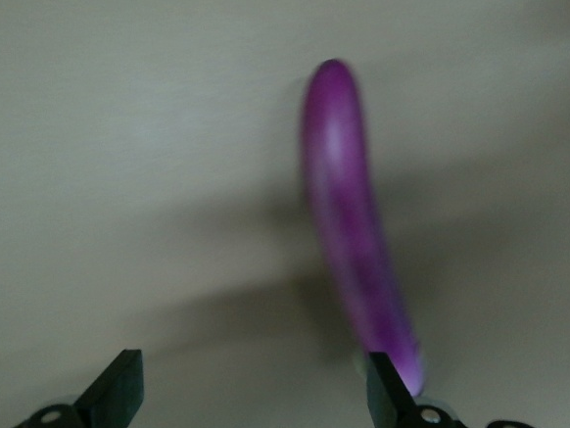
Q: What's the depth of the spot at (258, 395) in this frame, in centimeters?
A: 26.9 cm.
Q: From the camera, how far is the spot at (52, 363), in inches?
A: 9.8 in.
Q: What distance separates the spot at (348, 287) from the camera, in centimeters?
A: 23.7 cm.
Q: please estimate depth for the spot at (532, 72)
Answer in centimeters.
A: 25.1 cm.
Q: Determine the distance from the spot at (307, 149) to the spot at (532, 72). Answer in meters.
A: 0.167 m.
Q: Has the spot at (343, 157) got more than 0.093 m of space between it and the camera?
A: Yep.
